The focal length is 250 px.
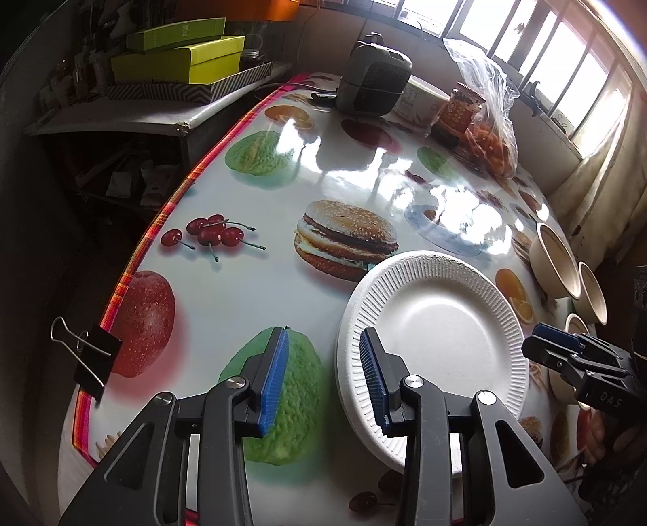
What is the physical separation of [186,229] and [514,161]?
2.020ft

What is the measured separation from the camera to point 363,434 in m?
0.115

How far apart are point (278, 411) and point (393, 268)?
12.5cm

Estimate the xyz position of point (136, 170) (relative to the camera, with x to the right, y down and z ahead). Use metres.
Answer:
(-0.468, -0.254, 0.458)

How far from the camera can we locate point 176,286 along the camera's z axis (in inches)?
6.14

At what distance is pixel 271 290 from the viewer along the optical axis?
173 mm

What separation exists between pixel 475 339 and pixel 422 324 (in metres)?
0.056

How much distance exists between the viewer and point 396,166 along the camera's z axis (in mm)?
296

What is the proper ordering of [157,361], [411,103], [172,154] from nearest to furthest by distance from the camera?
[157,361]
[411,103]
[172,154]

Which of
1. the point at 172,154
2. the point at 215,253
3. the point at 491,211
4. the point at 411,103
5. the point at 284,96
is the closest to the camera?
the point at 215,253

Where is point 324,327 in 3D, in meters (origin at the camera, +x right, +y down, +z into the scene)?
(0.001, 0.039, 0.169)

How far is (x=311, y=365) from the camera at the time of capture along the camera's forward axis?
15.3 cm

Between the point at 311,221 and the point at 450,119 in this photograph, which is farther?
the point at 450,119

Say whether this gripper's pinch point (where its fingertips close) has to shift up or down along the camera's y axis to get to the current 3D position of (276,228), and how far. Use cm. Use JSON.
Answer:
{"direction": "up", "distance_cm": 7.1}

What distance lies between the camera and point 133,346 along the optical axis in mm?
127

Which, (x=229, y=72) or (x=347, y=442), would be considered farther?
(x=229, y=72)

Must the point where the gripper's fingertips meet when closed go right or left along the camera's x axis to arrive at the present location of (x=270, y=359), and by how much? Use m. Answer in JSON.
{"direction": "left", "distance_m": 0.021}

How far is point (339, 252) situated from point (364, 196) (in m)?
0.082

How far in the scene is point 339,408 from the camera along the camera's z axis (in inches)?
5.59

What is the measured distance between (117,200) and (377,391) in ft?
2.382

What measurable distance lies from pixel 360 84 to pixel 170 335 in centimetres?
38.7

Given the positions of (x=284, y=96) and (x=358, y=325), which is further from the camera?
(x=284, y=96)

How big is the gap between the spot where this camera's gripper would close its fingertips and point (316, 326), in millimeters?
37

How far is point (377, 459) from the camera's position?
5.01 inches

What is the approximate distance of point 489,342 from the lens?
17.4 cm

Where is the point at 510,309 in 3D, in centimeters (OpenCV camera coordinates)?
(17.2, 3.5, 17.8)

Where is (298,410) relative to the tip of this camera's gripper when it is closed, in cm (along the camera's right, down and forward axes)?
(-1.4, 5.1, 0.6)
